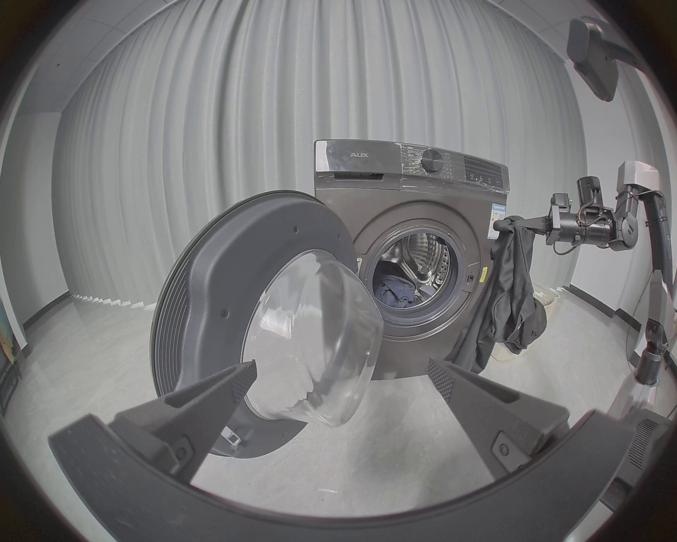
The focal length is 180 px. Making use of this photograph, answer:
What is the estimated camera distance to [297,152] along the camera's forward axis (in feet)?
2.80

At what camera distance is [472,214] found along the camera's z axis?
1.473 ft

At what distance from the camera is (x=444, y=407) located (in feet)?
1.77

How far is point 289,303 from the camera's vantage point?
217 millimetres

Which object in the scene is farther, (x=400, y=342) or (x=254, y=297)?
(x=400, y=342)

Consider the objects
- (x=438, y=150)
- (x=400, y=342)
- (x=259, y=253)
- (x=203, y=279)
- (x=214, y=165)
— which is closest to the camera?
(x=203, y=279)

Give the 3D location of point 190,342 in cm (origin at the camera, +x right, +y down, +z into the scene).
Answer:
(-13.1, 6.4, 12.9)

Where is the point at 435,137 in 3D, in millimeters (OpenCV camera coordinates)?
(558, -764, 837)

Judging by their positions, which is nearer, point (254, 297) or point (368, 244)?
point (254, 297)

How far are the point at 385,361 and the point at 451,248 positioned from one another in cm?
46.5

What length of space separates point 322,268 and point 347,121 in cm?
90.3

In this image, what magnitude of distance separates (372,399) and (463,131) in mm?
1511

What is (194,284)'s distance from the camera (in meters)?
0.14

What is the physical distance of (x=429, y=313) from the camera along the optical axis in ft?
1.89

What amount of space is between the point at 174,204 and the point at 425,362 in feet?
5.24

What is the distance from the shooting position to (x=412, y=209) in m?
0.46

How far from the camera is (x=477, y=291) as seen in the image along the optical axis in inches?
21.27

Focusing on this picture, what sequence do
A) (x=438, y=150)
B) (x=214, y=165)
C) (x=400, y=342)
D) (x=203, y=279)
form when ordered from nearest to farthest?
1. (x=203, y=279)
2. (x=438, y=150)
3. (x=400, y=342)
4. (x=214, y=165)

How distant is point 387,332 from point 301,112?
1110mm

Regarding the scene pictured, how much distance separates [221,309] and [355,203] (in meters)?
0.39

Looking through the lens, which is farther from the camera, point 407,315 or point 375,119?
point 375,119

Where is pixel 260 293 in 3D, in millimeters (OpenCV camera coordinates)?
(-85, 25, 190)

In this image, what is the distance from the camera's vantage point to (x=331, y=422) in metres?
0.19
